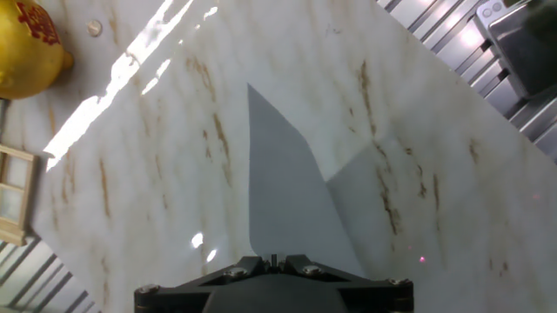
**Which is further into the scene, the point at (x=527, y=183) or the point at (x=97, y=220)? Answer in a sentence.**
The point at (x=97, y=220) is the farther one.

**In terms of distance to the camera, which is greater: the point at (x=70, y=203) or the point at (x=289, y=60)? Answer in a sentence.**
My answer is the point at (x=70, y=203).

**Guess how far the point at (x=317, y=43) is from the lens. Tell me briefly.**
Close to 52.7cm.

